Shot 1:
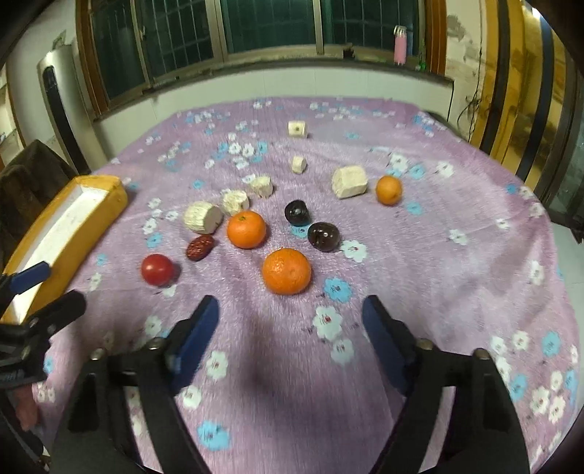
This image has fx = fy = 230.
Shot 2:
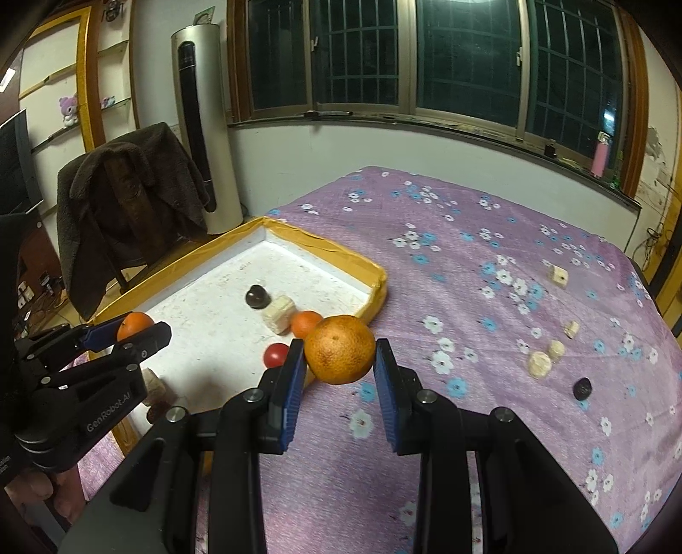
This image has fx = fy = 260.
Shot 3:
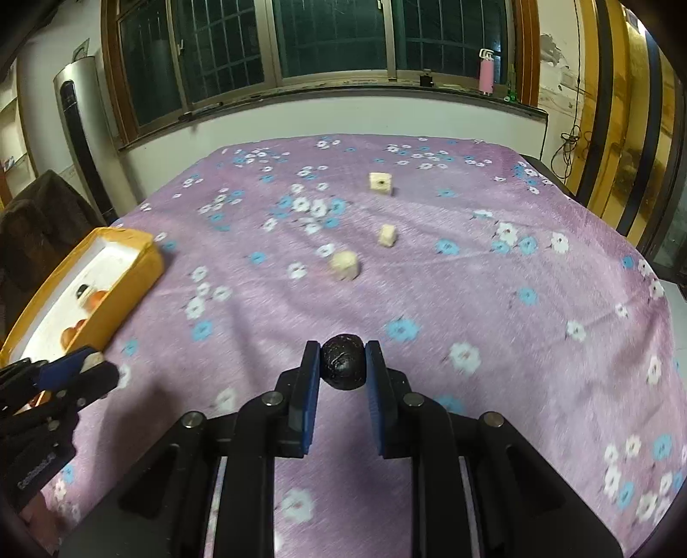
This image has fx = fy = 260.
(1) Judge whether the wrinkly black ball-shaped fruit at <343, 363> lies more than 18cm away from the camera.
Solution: no
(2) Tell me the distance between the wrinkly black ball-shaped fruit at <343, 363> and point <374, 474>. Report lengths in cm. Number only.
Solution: 7.4
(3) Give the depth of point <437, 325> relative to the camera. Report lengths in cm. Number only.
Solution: 18.3
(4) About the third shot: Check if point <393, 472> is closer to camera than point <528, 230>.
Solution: yes
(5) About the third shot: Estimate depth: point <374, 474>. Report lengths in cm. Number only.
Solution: 11.6
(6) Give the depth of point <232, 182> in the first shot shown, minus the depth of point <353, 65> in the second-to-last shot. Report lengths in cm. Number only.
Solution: -91.7
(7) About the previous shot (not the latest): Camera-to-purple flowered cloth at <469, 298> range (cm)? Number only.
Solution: 28.9
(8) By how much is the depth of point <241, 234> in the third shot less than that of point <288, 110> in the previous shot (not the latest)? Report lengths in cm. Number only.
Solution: 114.8
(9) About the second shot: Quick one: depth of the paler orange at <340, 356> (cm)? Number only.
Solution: 9.7
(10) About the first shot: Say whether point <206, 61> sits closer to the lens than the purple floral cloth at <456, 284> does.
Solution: no
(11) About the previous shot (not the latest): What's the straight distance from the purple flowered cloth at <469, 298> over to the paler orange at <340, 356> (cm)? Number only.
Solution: 24.9
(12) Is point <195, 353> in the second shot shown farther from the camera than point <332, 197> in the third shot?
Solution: no
